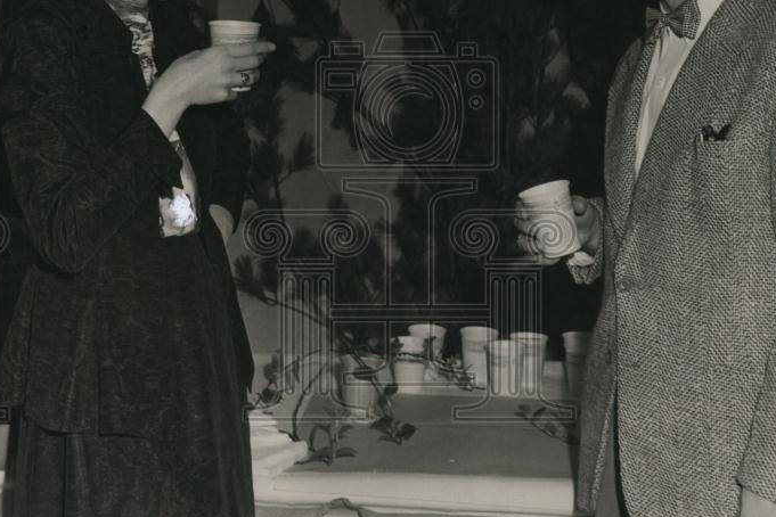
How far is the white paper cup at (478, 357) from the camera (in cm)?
282.4
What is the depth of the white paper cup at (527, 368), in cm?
277.7
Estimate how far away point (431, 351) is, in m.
2.848
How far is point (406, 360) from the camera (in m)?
2.816
